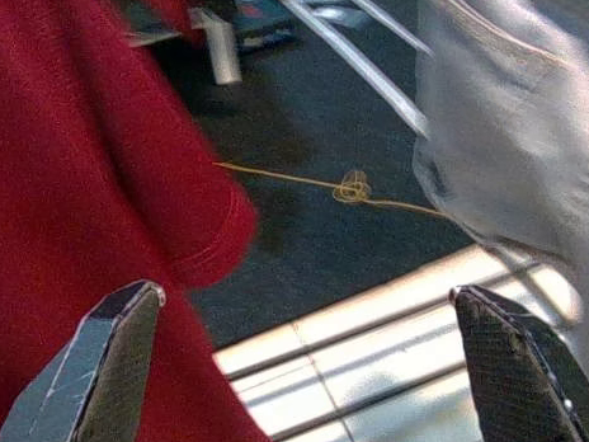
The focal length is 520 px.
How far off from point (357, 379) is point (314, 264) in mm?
224

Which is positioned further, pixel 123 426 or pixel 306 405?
pixel 306 405

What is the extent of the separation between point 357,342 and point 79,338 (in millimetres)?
792

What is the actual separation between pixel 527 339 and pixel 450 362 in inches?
30.70

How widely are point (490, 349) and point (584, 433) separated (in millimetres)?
28

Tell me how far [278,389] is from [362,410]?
13.2cm

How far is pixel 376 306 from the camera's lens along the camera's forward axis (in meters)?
0.877

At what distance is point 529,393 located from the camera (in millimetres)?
81

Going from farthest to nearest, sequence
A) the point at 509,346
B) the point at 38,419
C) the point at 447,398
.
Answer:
1. the point at 447,398
2. the point at 509,346
3. the point at 38,419

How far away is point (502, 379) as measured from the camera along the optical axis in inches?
3.56

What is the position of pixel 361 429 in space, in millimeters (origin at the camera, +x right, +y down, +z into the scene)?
(98, 308, 754)

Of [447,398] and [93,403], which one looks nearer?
[93,403]

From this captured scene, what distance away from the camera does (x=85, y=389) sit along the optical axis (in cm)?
7.2

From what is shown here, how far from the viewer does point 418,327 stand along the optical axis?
85.3 cm

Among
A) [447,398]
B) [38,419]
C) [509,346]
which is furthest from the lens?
[447,398]

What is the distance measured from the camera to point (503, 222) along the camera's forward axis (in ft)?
1.553

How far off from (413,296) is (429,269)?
66 millimetres

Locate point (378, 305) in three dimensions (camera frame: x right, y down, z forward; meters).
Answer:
(0.143, 0.143, 0.878)

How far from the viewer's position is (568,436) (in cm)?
7.1

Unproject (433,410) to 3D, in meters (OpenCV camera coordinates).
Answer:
(0.207, 0.283, 0.766)

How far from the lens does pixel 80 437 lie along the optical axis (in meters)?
0.066

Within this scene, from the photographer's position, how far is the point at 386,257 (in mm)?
935

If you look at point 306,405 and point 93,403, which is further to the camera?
point 306,405
